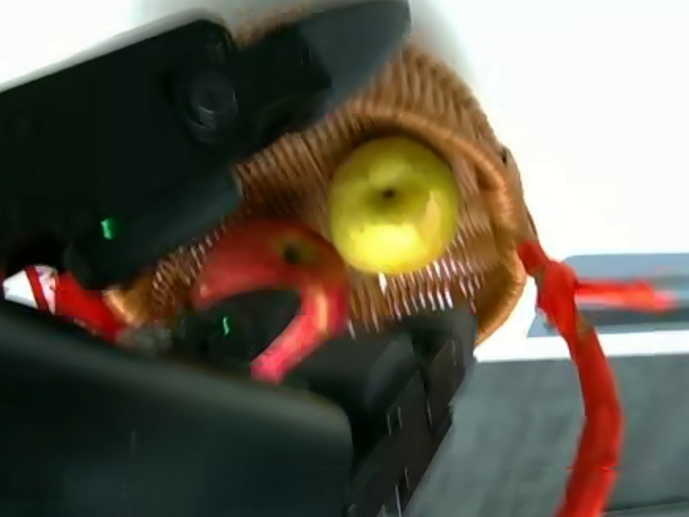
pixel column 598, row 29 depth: 11.4 inches
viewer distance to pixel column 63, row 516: 2.6 inches
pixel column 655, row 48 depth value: 11.8 inches
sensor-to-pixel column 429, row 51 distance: 11.6 inches
